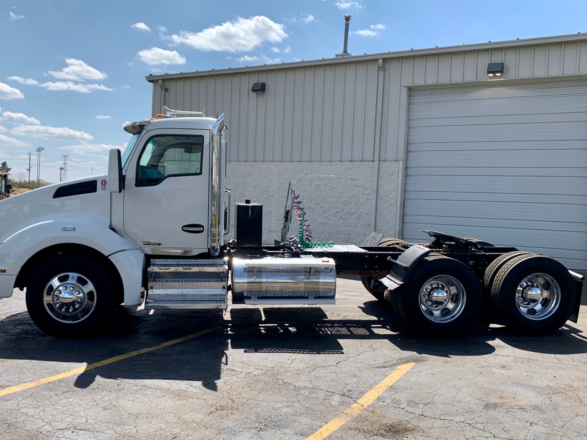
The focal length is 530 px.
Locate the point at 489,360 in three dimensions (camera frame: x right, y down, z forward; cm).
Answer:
(222, 160, 604)

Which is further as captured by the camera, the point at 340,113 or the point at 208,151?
the point at 340,113

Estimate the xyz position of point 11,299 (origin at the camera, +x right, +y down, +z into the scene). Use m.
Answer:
(-4.75, 1.33, 8.77)

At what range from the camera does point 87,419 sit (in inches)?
161

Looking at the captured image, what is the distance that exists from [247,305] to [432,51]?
27.9ft

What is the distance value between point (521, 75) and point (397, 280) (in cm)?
827

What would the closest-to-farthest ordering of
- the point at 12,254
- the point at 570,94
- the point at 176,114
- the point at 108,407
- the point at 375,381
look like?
the point at 108,407
the point at 375,381
the point at 12,254
the point at 176,114
the point at 570,94

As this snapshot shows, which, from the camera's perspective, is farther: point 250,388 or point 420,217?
point 420,217

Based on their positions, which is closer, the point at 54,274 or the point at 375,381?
the point at 375,381

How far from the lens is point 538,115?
13.0m

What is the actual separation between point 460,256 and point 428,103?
7.36 m

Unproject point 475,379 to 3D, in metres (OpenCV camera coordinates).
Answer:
(1.83, 1.61, 5.34)

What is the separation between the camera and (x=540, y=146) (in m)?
13.0

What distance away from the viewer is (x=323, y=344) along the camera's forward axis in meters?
6.52

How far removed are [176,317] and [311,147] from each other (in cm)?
824

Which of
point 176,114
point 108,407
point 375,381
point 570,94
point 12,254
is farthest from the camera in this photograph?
point 570,94

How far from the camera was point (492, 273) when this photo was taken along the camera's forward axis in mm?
7402

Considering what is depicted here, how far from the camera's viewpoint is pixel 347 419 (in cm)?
427

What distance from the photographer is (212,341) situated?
653 centimetres

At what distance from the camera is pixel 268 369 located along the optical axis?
5494 mm

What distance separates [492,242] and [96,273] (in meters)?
10.3

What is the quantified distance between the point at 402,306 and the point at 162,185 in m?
3.47

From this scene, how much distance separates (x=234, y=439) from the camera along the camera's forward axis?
12.6 feet
